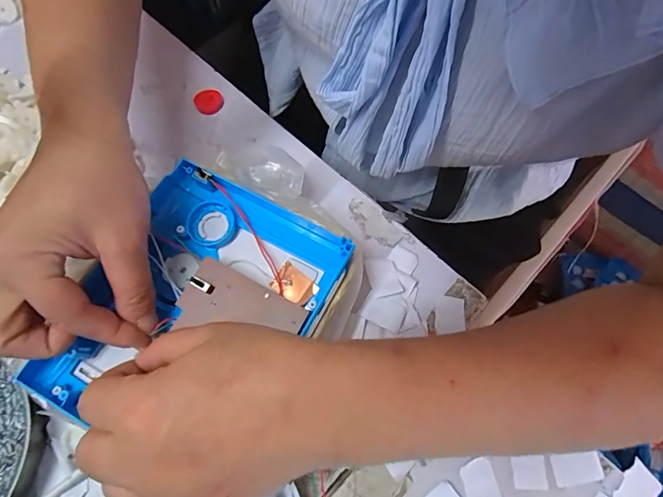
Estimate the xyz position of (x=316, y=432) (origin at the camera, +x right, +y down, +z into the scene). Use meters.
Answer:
(-0.006, 0.077, 0.175)

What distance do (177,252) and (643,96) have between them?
26.6 cm

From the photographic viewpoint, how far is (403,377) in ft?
0.581

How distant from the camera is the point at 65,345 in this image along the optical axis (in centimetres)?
23.4

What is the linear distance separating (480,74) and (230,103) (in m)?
0.222

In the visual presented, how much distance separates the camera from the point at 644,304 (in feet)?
0.677

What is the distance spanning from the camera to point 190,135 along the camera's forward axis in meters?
0.347

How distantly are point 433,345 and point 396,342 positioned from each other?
0.017 meters

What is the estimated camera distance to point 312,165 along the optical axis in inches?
13.11

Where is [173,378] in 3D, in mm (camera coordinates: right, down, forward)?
(-66, 55, 176)

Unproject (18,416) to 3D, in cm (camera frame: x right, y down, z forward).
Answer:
(-19.7, 10.6, 26.9)

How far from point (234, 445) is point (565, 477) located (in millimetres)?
202

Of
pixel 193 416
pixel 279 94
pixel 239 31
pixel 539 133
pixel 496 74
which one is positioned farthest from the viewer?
pixel 239 31

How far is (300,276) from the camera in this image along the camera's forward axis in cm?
26.5

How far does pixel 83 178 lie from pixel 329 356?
0.150 metres

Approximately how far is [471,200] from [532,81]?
0.588 ft

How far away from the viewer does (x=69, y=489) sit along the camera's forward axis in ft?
0.827

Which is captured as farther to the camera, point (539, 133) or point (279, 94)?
point (279, 94)

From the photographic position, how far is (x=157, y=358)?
0.704ft

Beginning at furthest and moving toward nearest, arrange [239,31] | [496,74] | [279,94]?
[239,31], [279,94], [496,74]

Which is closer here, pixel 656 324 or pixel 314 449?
pixel 314 449

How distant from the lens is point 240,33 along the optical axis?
977 mm

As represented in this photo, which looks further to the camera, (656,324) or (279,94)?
(279,94)
